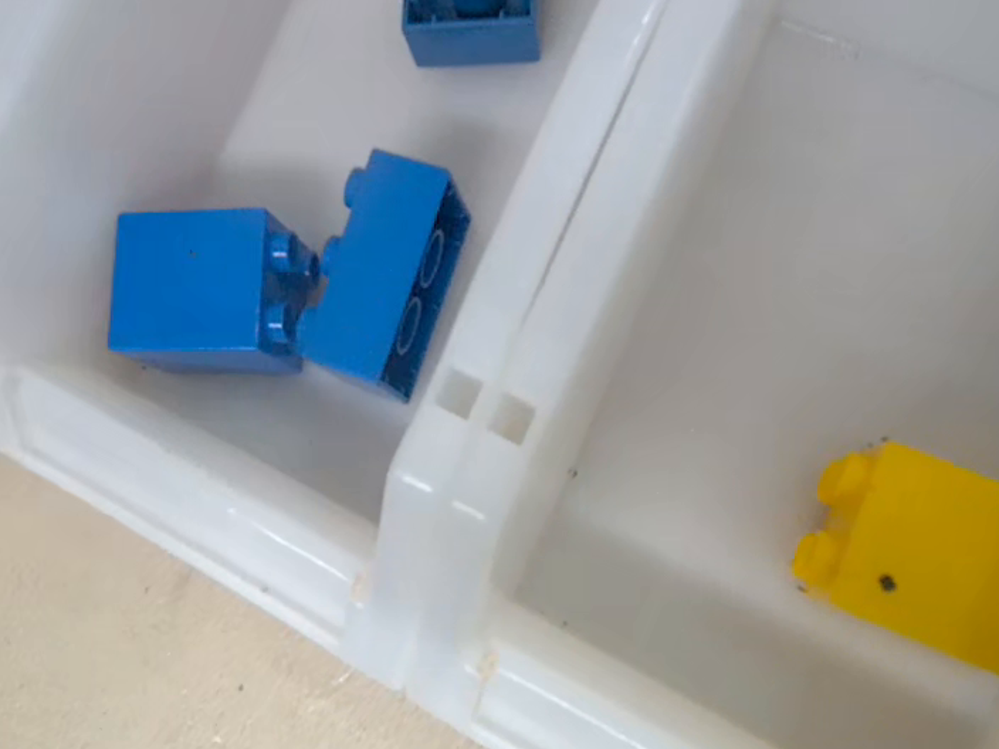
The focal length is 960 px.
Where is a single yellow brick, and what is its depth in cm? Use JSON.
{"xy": [947, 563], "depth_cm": 17.8}
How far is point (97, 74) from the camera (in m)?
0.207
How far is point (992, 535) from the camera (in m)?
0.177
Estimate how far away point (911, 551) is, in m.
0.180
